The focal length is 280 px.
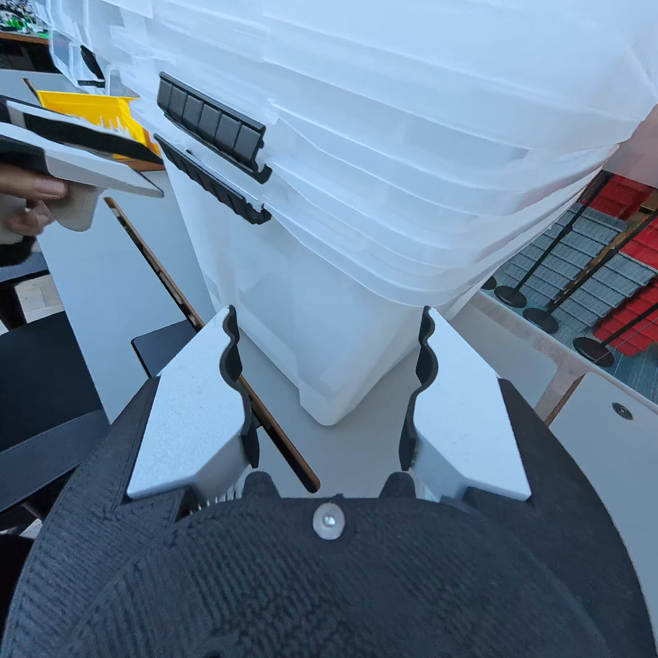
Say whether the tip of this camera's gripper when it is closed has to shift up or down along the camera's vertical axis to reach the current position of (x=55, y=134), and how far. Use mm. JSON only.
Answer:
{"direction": "up", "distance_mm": 145}

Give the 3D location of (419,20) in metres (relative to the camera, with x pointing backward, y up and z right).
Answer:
(-0.100, 0.112, 0.033)

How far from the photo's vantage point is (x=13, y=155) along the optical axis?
0.586 ft

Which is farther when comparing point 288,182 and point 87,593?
point 288,182

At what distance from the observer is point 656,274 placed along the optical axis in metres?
1.633

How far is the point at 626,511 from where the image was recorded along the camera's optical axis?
39.0cm

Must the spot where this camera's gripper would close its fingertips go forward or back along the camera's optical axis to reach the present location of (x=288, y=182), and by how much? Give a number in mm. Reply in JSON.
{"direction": "forward", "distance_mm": 21}

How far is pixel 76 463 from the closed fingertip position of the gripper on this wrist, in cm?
51.4

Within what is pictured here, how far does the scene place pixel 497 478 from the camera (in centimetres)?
6.0

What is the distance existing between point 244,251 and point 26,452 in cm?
47.1

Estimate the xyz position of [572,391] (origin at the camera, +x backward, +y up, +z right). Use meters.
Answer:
(-0.534, -0.122, 0.472)

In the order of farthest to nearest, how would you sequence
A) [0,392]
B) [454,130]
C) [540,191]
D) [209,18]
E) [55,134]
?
1. [0,392]
2. [55,134]
3. [209,18]
4. [540,191]
5. [454,130]

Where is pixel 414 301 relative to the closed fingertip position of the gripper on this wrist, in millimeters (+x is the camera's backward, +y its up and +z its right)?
(-8, 2, 50)

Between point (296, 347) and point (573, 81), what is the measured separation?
0.957 ft

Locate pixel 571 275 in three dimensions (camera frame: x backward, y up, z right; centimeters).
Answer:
(-197.8, 38.2, 173.7)

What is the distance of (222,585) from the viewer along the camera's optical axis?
42 millimetres

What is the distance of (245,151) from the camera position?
175 mm

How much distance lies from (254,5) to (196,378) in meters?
0.189

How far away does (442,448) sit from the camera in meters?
0.066

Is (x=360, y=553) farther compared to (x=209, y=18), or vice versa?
(x=209, y=18)

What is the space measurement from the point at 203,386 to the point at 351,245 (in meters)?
0.119

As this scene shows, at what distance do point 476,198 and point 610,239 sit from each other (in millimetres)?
2439

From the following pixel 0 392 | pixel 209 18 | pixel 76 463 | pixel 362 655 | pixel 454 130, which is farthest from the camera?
pixel 0 392

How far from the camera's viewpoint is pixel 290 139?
6.42 inches

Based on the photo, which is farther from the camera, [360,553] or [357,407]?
[357,407]

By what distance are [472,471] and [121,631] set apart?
66mm

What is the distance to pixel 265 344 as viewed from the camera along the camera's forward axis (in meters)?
0.438
